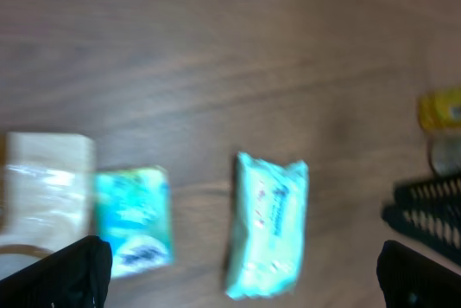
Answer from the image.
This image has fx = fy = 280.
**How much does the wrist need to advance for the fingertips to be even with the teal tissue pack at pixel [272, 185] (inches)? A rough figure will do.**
The forward offset of the teal tissue pack at pixel [272, 185] from the gripper's fingertips along the tool axis is 6 inches.

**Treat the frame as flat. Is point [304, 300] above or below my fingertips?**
In the frame, point [304, 300] is below the fingertips.

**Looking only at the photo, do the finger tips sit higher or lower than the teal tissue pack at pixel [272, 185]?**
The finger tips are lower in the photo.

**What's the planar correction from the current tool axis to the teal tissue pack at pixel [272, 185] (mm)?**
To center the teal tissue pack at pixel [272, 185] on the tool axis, the gripper moves 29 millimeters to the right and 71 millimeters down.

